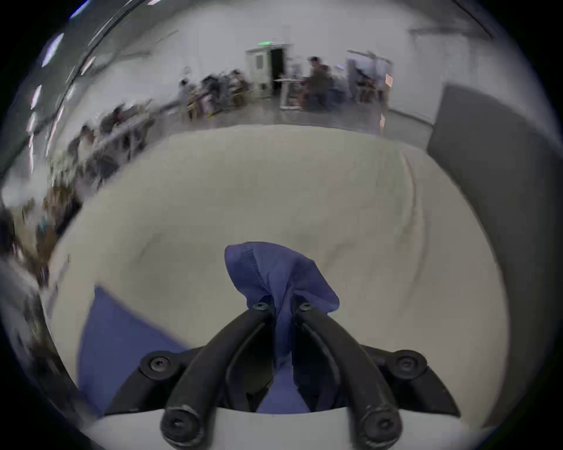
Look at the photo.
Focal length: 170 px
Comparing the spot at pixel 218,168 with the spot at pixel 404,130, the nearer to the camera is the spot at pixel 218,168.
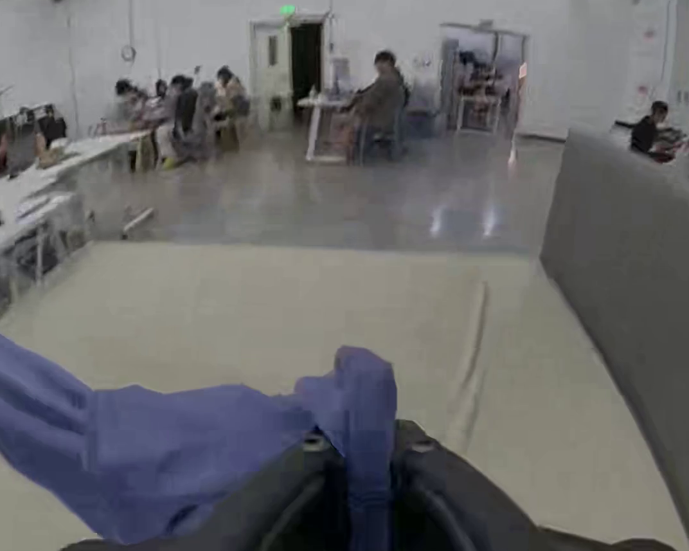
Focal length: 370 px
Comparing the spot at pixel 495,203 with the spot at pixel 326,292, the nearer to the camera is the spot at pixel 326,292.
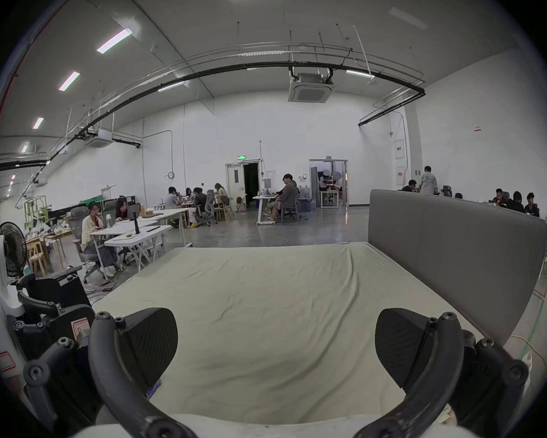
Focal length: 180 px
Comparing the spot at pixel 401,150 with the spot at pixel 351,293, the nearer to the camera is the spot at pixel 351,293.
